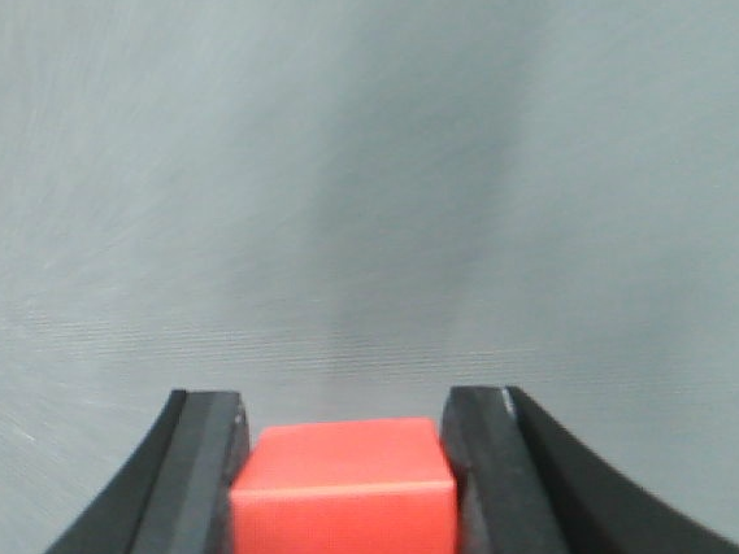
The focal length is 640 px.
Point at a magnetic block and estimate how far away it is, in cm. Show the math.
Position in the image: (344, 505)
Endpoints: (231, 504), (455, 504)
Apparent span = 455 − 231 = 224 px
Actual span ≈ 3.0 cm
Depth = focal length × actual span ÷ apparent span = 640 × 3.0 ÷ 224 = 8.6 cm
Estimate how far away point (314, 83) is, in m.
0.218
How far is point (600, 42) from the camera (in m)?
0.215
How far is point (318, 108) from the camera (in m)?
0.218
